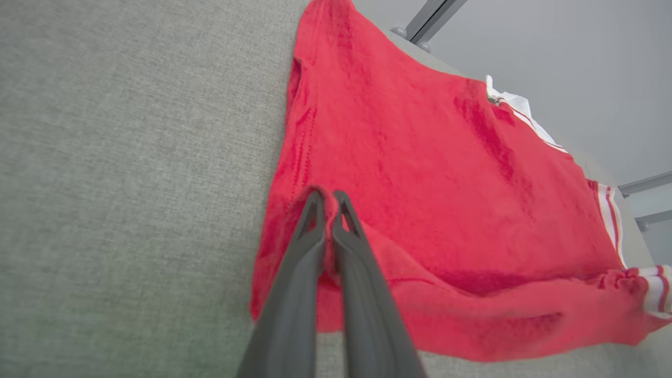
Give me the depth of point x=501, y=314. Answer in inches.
about 6.2 inches

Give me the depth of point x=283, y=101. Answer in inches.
about 6.3 inches

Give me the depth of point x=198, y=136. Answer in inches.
about 5.0 inches

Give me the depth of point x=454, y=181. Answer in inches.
about 8.0 inches

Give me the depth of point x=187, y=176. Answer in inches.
about 4.7 inches

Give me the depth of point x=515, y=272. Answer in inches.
about 7.5 inches

